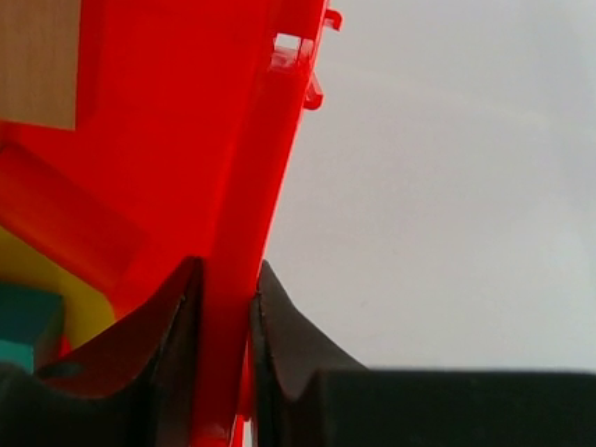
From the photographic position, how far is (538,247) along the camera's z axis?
0.663 metres

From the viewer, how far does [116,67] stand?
0.168 metres

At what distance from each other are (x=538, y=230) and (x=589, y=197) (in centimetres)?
7.4

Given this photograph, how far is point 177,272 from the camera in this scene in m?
0.127

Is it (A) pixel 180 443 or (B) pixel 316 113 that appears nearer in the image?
(A) pixel 180 443

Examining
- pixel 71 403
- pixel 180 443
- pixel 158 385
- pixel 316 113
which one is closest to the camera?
pixel 71 403

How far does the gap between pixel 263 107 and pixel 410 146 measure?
550 mm

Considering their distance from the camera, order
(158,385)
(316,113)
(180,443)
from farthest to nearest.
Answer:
1. (316,113)
2. (180,443)
3. (158,385)

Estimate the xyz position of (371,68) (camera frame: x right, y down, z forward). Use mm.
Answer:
(81, -174, 618)

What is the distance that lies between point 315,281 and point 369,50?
10.51 inches

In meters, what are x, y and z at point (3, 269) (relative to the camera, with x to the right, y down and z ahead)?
(-0.108, 0.017, 0.191)

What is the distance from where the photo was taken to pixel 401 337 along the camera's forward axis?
2.117ft

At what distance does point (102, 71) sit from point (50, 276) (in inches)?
3.03

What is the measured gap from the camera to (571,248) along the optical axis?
66.9 centimetres

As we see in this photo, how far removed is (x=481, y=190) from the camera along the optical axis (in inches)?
25.48

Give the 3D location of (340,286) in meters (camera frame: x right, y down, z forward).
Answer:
(0.047, 0.071, 0.630)

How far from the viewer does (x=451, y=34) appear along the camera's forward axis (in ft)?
2.064

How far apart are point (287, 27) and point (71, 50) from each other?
3.64 inches

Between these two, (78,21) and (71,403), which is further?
(78,21)

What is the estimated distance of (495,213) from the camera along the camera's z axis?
65.1 cm

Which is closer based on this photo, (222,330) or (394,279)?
(222,330)

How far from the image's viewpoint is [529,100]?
64.9 cm

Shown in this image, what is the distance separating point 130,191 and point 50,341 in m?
0.060
